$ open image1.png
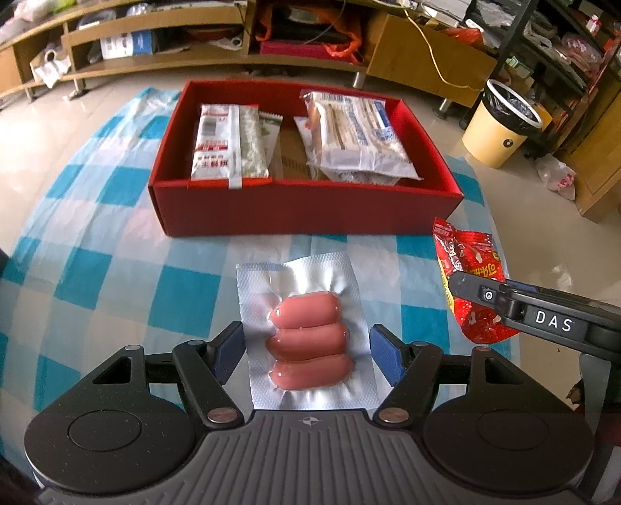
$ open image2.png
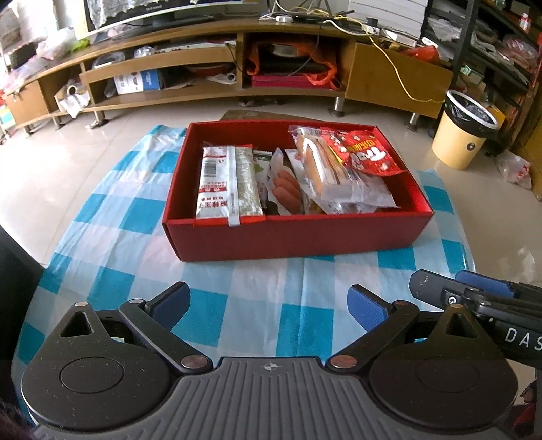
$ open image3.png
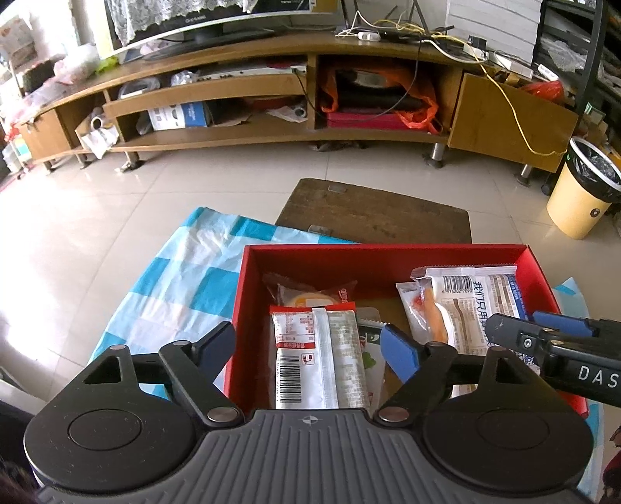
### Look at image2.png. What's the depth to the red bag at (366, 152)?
26.7 cm

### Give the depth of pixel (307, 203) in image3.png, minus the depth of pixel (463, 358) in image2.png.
36.6 cm

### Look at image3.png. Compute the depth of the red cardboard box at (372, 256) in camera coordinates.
24.6 cm

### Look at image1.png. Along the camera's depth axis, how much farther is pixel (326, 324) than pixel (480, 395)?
8.7 cm

